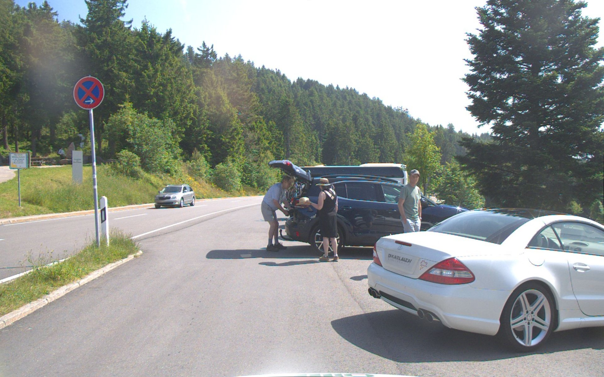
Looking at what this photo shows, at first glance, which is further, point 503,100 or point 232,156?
point 232,156

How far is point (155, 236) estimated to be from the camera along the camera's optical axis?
1425cm

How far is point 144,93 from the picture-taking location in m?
59.0

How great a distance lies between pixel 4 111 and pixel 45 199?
1413 inches

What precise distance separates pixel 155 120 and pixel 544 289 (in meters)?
50.1

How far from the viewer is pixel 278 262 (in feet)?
32.1

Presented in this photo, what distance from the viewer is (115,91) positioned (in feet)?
185

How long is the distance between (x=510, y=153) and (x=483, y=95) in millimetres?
2766

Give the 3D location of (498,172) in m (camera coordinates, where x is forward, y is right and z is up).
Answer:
(19.72, 7.43, 0.50)

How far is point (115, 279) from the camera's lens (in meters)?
7.98

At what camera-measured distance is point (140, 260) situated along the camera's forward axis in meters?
9.86

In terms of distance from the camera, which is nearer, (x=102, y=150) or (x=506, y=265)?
(x=506, y=265)

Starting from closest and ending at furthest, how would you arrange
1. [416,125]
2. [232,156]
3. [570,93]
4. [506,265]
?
[506,265], [570,93], [416,125], [232,156]

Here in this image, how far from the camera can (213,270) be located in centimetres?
883

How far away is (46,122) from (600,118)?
61.3 m

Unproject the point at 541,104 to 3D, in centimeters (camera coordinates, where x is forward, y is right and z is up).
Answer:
(1814, 839, 275)

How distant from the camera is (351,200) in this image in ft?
35.7

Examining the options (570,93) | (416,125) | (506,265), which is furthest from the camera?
(416,125)

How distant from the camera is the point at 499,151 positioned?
1906 centimetres

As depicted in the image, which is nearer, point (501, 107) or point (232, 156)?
point (501, 107)

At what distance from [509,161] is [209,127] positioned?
6464 centimetres

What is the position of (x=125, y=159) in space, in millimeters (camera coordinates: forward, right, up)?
(44966, -16040, 2227)

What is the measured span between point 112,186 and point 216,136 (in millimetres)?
40687
